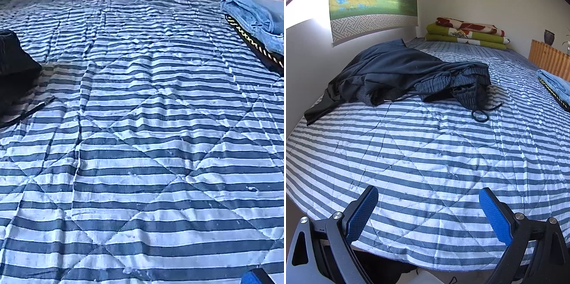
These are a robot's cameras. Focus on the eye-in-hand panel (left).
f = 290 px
**Question:** What's the as-the-crow-flies distance from point (90, 50) to the striped bed located at (138, 197), in m?
**Answer:** about 0.317 metres

**Question:** Say which is more distant from the camera: the striped bed located at (138, 197) or point (232, 16).
**Answer:** point (232, 16)

**Question:** Check if point (153, 64) is closer to camera than point (109, 245).
**Answer:** no

**Question:** If you stretched a string from point (232, 16) straight to point (153, 64), how long would it be, in m?
**Answer:** about 0.278 metres

**Question:** Looking at this photo, what's the depth of point (68, 235), in m?
**Answer:** about 0.221 metres

**Question:** Which of point (15, 265) and point (90, 50) is at the greater distance from the camera?
**Answer:** point (90, 50)

**Question:** Between point (15, 265) and point (109, 245), how far is it, in m?
**Answer:** about 0.076 metres

